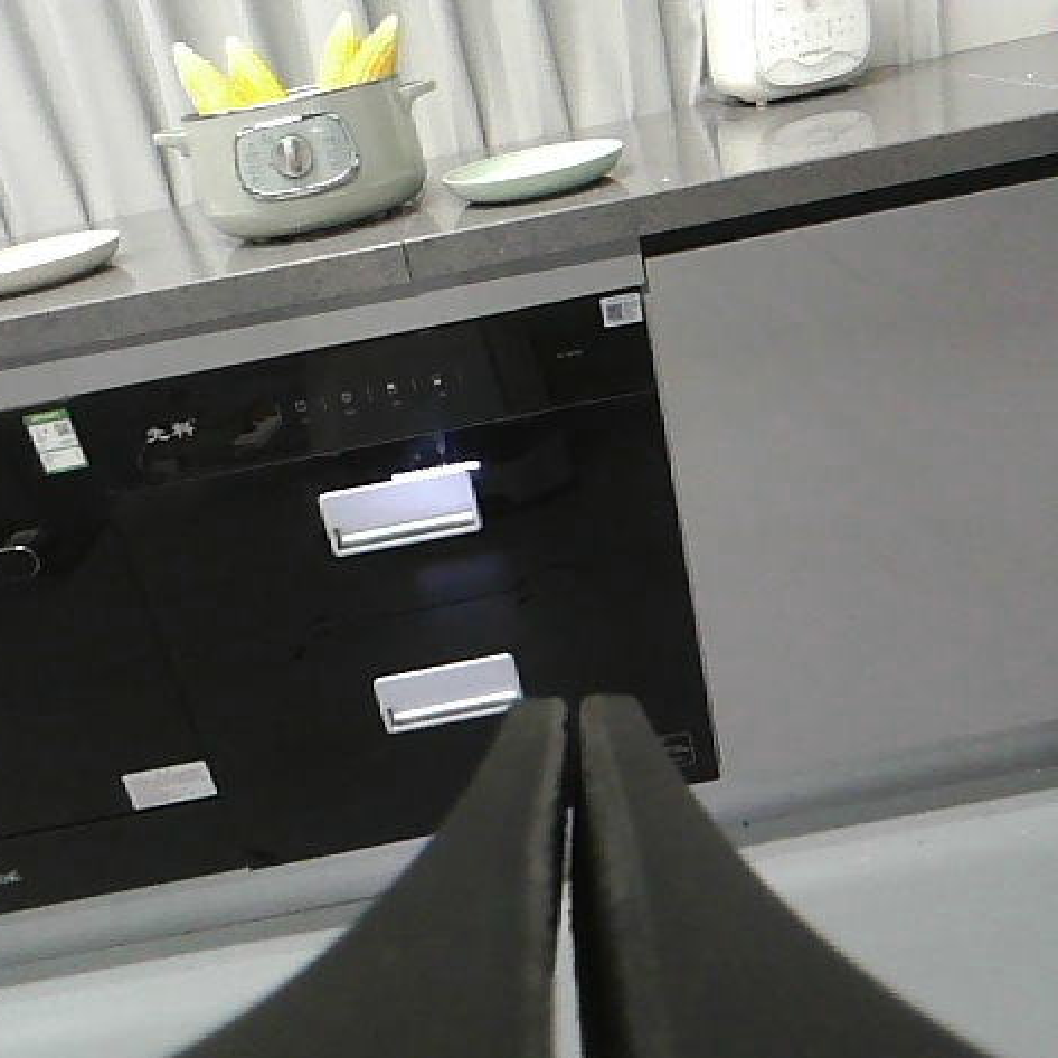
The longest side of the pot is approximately 23.9 cm.
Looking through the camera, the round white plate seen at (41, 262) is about 116.3 cm away.
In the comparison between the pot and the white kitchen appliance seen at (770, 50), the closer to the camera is the pot.
